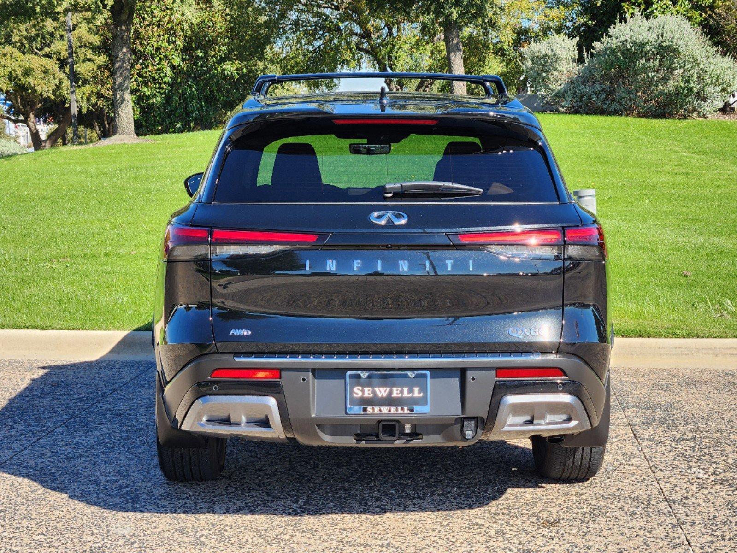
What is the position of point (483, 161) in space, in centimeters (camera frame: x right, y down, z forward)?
(51, -52, 384)

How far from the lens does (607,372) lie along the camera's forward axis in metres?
3.69

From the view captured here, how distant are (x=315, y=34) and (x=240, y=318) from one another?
36.8 meters

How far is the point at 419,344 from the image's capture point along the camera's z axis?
342cm

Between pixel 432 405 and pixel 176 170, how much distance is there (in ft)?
55.1

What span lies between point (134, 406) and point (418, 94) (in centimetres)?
287

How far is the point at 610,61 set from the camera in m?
26.7

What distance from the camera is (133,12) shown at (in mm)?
28875

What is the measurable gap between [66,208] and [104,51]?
114 ft

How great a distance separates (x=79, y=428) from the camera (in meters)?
5.33

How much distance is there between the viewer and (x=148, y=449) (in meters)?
4.92

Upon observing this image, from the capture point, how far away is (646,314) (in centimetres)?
804

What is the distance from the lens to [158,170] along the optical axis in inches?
766

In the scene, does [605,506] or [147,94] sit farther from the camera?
[147,94]

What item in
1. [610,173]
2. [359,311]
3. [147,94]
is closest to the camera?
[359,311]

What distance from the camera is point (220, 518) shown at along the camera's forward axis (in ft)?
12.8

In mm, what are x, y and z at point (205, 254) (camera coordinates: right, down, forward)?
(-663, -89, 3492)

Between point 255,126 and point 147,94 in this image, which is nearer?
point 255,126

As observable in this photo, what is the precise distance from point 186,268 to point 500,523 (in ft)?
5.86

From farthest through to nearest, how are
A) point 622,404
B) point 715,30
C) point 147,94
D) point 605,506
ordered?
point 147,94 → point 715,30 → point 622,404 → point 605,506

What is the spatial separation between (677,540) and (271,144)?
2.49m

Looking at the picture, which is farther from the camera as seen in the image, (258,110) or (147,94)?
(147,94)

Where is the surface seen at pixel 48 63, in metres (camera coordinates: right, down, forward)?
(-16.53, -10.99, 44.28)
